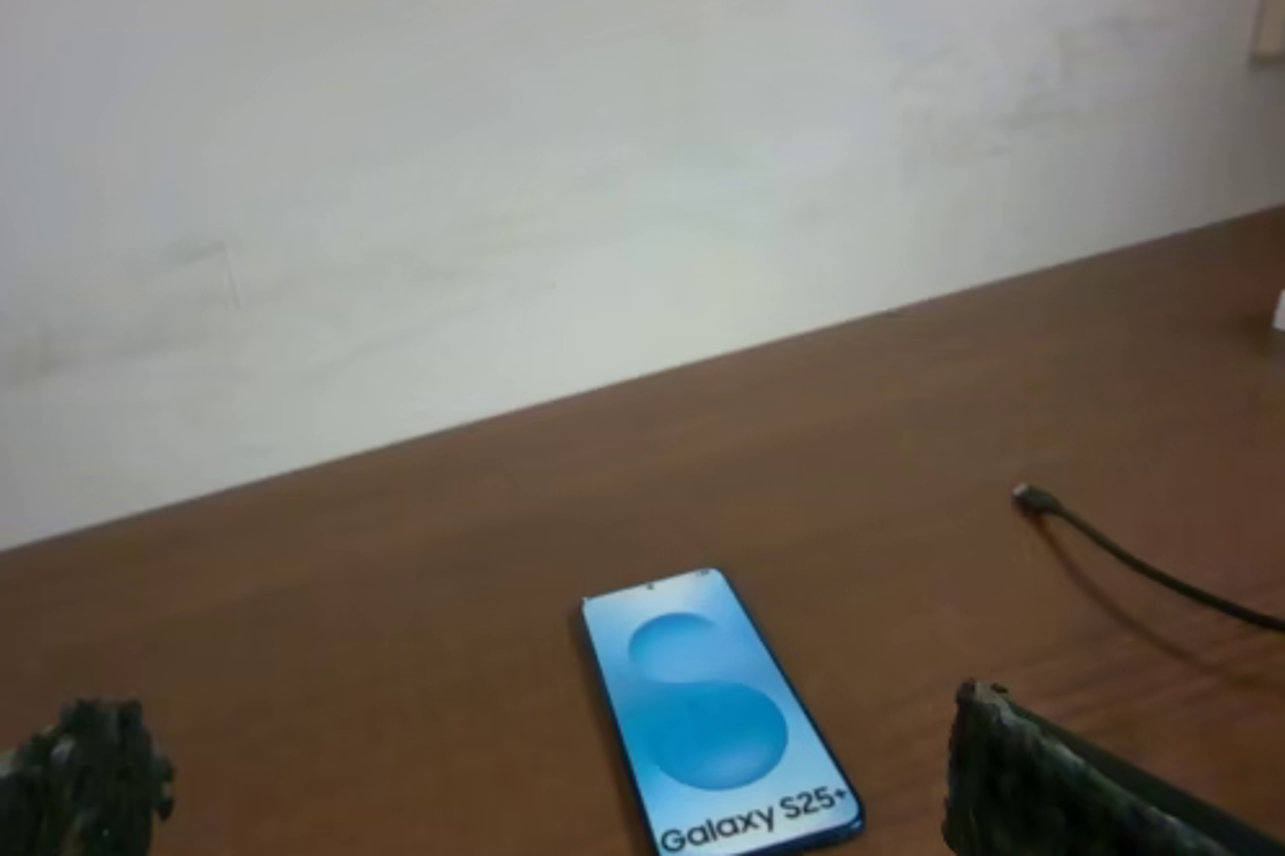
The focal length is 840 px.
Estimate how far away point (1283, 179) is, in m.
0.773
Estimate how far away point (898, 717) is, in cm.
33.6
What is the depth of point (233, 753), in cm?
38.0
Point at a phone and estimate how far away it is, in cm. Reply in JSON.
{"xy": [748, 797], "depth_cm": 30.7}
